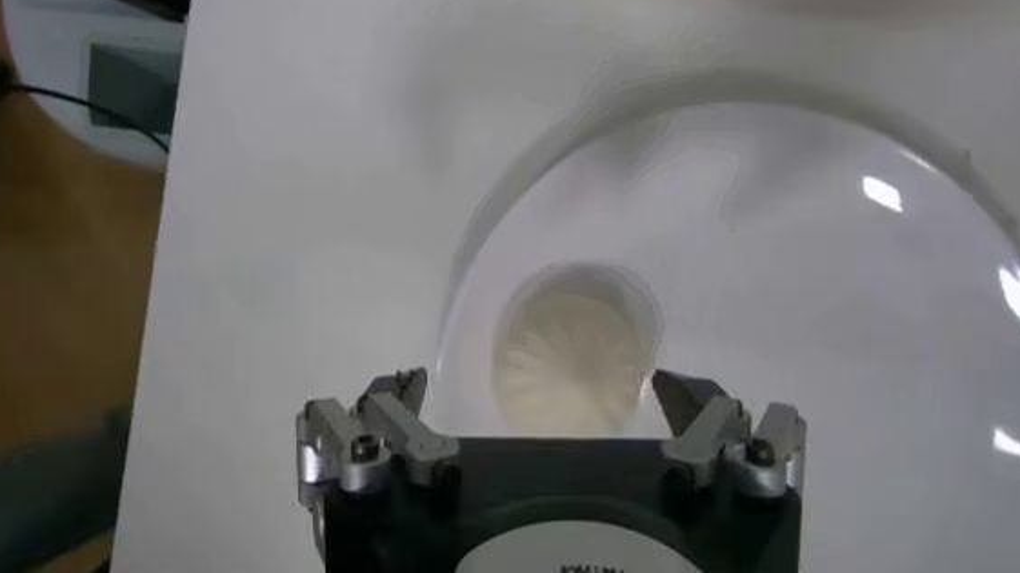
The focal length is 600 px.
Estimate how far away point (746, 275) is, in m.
0.324
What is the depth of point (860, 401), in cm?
31.9
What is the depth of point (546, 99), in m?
0.341
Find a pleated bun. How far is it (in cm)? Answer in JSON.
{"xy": [577, 353], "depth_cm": 29.0}
